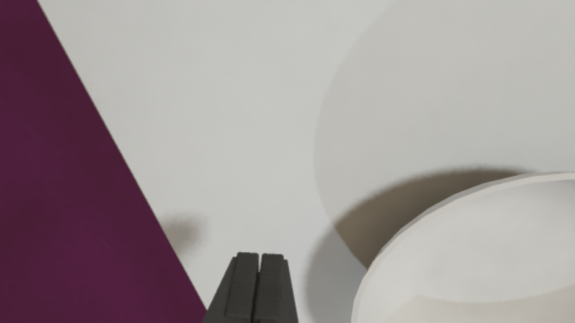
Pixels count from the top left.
**Question:** What's the fingertip-to-target distance if the target is the bowl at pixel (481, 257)? I need it in metres.
**Answer:** 0.141 meters

**Question:** I'm teleoperating. How do I nudge the gripper in its own frame to get to the spot at pixel (120, 9)? I need it in metres.
**Answer:** left: 0.063 meters, then up: 0.075 meters, then forward: 0.071 meters

**Question:** In the wrist camera's image, what's the vertical gap between the spot at pixel (470, 65) and the gripper's pointing direction? I need it in metres.
**Answer:** up: 0.054 meters

**Question:** I need to know whether the spot at pixel (409, 240) is less than 0.045 meters from the hand's fingertips. Yes or no?
**Answer:** no

**Question:** find the forward offset of the spot at pixel (470, 65) from the fingertips along the gripper's pointing direction
I need it in metres.
**Answer:** 0.070 meters

**Question:** Sideways, where's the spot at pixel (470, 65) compared to the fingertips? I need it in metres.
**Answer:** right: 0.086 meters

